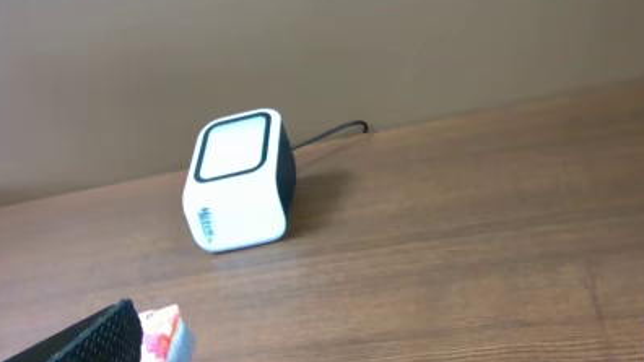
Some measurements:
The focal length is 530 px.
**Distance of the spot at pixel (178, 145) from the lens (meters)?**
0.712 m.

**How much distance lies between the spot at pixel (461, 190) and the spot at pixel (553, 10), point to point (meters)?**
roughly 0.238 m

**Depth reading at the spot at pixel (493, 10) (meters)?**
Somewhere near 0.544 m.

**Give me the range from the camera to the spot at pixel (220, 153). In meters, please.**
Estimated at 0.517 m.

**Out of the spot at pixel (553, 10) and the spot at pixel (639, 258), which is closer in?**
The spot at pixel (639, 258) is nearer.

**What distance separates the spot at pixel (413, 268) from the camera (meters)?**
0.400 m.

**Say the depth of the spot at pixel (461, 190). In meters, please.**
Looks like 0.470 m.

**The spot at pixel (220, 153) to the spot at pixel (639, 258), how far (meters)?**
I'd say 0.367 m.

